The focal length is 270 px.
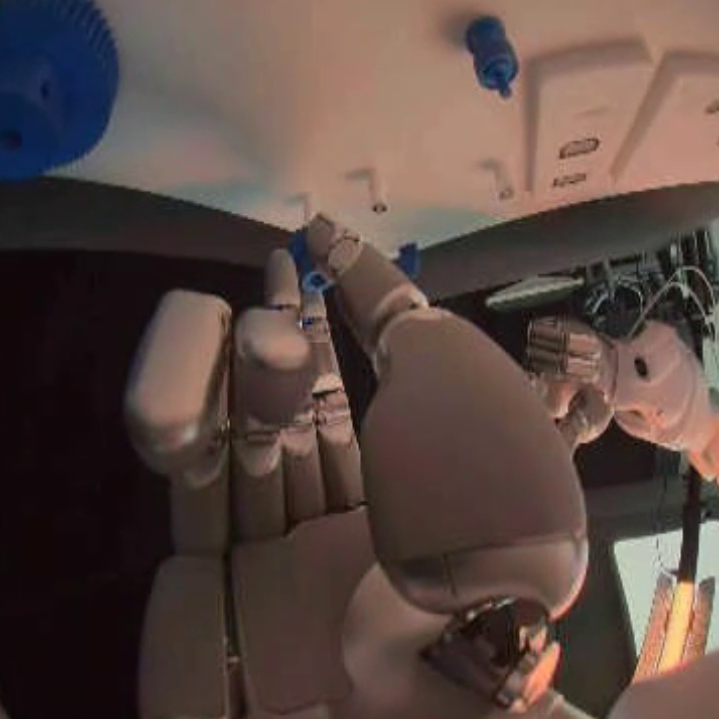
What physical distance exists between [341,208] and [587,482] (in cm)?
303.7

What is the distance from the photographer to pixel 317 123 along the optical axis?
3.64 inches

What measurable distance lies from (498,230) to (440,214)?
8.7cm

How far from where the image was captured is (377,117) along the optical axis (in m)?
0.094

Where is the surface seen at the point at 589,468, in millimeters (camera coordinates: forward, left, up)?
(2003, -2235, -873)

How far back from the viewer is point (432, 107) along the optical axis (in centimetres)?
9.0

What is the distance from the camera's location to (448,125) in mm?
100

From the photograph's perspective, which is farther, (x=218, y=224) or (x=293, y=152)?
(x=218, y=224)

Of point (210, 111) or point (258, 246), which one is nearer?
point (210, 111)

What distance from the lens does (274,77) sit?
0.067m

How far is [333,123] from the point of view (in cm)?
9.4

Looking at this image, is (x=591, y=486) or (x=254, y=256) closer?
(x=254, y=256)

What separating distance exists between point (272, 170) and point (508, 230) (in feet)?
0.758

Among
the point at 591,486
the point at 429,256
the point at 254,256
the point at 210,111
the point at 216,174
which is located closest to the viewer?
the point at 210,111

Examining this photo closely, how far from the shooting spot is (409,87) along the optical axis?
0.079 metres

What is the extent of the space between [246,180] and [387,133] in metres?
0.070

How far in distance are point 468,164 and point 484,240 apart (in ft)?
0.500

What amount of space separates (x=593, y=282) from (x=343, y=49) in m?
1.714

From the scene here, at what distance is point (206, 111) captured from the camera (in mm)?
72

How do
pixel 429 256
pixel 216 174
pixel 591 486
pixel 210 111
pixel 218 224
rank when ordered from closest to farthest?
pixel 210 111
pixel 216 174
pixel 218 224
pixel 429 256
pixel 591 486

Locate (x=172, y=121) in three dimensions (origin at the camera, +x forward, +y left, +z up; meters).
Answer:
(0.069, 0.068, 0.067)

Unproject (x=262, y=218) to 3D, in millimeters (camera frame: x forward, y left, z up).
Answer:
(154, 61, 70)

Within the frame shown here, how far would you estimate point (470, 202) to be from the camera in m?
0.176
